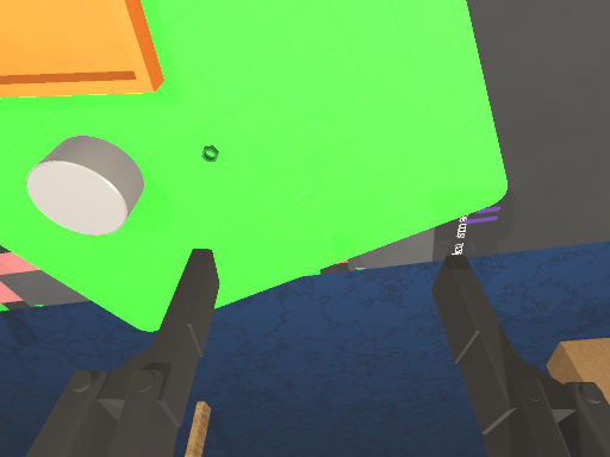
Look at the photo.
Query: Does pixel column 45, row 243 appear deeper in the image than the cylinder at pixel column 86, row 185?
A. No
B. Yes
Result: B
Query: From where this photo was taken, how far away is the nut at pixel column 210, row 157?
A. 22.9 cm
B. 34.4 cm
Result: A
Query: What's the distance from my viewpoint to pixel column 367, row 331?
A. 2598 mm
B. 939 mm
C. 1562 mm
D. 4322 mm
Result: C
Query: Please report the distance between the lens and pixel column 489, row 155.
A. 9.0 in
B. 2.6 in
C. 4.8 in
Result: A
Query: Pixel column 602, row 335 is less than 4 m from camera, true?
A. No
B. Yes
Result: B
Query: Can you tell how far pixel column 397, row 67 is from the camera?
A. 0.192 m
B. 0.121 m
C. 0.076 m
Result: A
